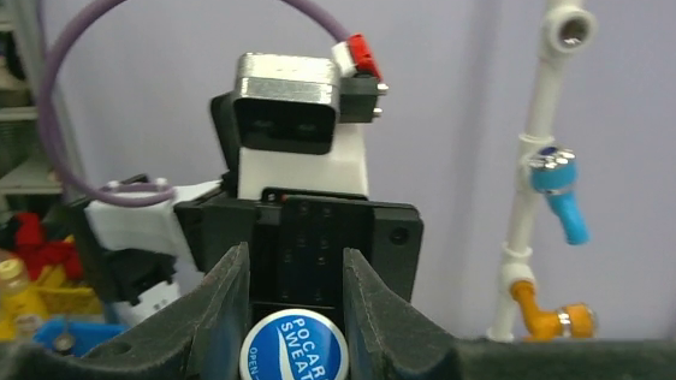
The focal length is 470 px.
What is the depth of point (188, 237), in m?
0.354
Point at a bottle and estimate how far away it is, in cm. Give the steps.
Position in the image: (21, 301)
Edge pixels: (1, 262), (37, 331)
Apparent span = √((37 - 1)² + (331 - 262)²) = 78 px
Real span ≈ 12.8 cm
Distance from the camera = focal length × real span / apparent span = 470 × 12.8 / 78 = 77.1 cm
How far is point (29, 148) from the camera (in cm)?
255.4
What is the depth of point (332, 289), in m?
0.214
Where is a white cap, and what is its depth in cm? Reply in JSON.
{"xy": [294, 361], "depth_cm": 11.7}
